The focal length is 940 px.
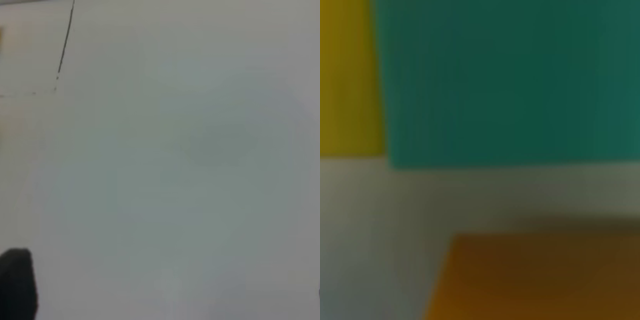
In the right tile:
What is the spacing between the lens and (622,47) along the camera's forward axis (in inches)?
3.84

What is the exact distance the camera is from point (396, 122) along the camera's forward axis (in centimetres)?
10.3

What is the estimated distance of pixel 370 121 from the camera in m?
0.11

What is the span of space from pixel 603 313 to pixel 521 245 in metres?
0.03

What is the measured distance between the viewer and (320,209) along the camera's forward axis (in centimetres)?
15.1

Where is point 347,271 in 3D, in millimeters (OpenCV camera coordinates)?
(-21, 18, 153)

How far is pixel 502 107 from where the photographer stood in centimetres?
10.1

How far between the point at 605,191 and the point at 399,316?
3.9cm

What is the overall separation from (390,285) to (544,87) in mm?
62

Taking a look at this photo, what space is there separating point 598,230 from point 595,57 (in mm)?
51

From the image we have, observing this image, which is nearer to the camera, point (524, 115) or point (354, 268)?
point (524, 115)

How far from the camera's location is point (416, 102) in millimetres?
102

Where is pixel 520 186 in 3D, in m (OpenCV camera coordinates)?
(0.006, 0.004, 0.144)

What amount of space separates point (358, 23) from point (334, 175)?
0.04 meters

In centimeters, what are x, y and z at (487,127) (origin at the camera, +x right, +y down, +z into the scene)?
(0.1, -0.3, 10.1)

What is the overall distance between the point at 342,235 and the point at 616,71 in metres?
0.07

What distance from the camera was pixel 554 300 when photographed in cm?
11.0

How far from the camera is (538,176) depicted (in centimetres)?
14.4

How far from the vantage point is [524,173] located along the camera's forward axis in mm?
144
